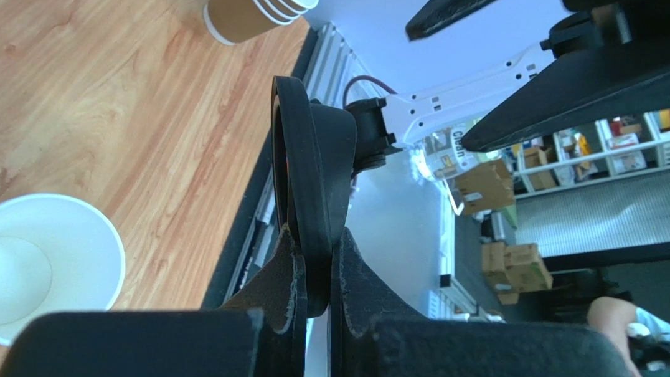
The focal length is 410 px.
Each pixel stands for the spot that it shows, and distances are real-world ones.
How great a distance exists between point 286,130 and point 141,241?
0.316 meters

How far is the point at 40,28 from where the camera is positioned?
1.117 feet

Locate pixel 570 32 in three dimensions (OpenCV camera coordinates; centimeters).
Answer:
(23.5, -15.6, 40.6)

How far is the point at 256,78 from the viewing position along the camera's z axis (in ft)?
1.844

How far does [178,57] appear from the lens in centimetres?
45.8

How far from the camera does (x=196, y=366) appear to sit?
3.1 centimetres

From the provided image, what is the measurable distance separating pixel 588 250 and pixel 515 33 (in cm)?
383.8

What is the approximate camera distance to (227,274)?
0.451 meters

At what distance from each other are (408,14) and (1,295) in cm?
71.9

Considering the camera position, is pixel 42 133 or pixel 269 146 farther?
pixel 269 146

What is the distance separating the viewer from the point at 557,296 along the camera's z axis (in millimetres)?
4085

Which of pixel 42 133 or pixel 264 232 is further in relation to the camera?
pixel 264 232

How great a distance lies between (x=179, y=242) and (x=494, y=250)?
12.321ft

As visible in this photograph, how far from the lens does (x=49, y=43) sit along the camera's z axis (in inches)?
13.54

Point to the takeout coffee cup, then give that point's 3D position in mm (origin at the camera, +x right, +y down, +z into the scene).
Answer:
(35, 272), at (-226, 63, 296)

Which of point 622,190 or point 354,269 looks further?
point 622,190

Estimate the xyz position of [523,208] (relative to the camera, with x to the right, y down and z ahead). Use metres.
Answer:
(1.966, 0.207, 4.269)

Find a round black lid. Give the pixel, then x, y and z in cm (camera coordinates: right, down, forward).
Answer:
(311, 169), at (-0.7, -0.5, 11.2)

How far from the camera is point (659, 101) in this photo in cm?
13.9
